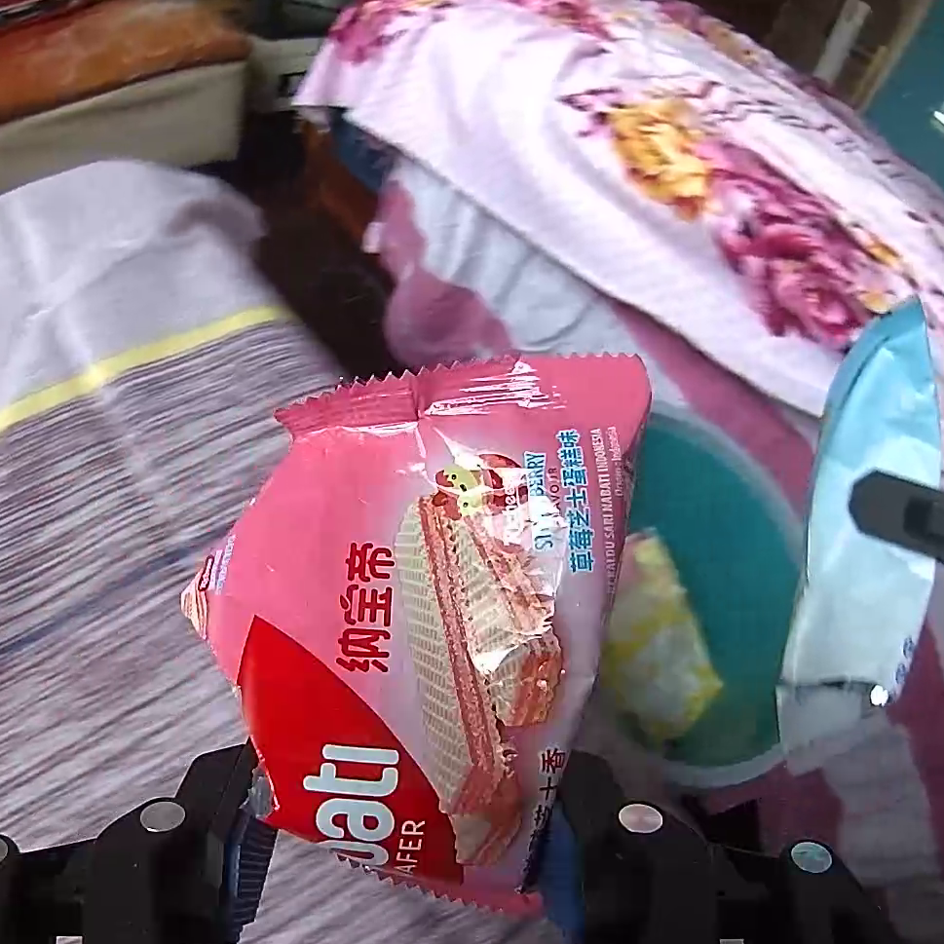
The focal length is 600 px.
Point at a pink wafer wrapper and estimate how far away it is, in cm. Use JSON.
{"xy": [422, 597], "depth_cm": 8.9}
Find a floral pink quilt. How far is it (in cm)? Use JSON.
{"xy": [706, 168], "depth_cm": 32.2}
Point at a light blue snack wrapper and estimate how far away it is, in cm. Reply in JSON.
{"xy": [878, 401], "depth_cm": 12.6}
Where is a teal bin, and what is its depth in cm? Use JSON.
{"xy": [716, 509], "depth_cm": 37.8}
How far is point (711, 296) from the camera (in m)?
0.354
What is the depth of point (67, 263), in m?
0.239
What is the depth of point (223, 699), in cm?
17.5
